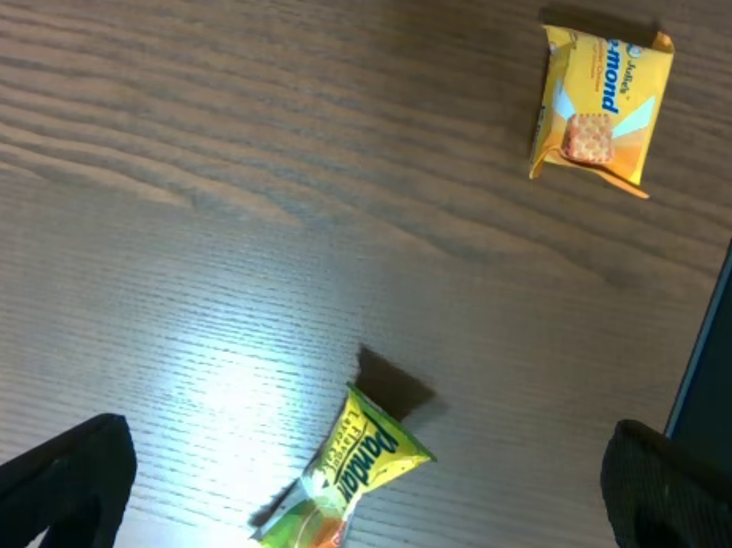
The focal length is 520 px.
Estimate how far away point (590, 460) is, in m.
0.288
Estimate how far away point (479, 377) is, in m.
0.279
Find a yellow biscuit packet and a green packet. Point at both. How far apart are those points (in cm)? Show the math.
Yellow biscuit packet: pixel (609, 73), depth ≈ 23.0 cm
Green packet: pixel (369, 452), depth ≈ 24.8 cm
Difference in the image plane ≈ 20.6 cm
Depth difference = 24.8 − 23.0 = 1.8 cm
Total distance = √(difference in the image plane² + depth difference²) = √(20.6² + 1.8²) = 20.7 cm
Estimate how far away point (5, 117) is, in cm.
25.5
